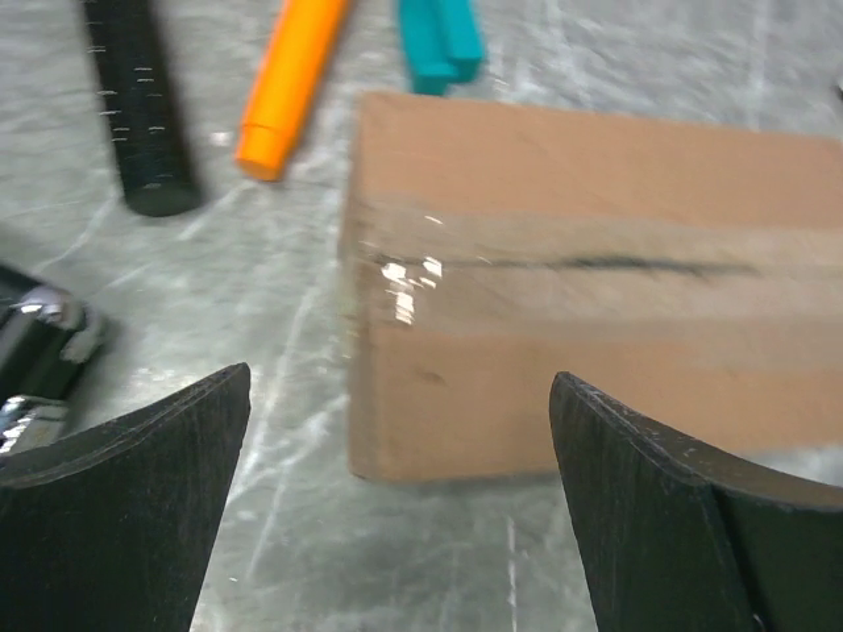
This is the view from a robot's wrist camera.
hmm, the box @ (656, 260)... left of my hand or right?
right
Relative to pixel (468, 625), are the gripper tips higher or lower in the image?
higher
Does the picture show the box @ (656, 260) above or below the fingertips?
above
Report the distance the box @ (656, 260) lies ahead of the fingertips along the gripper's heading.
0.087m
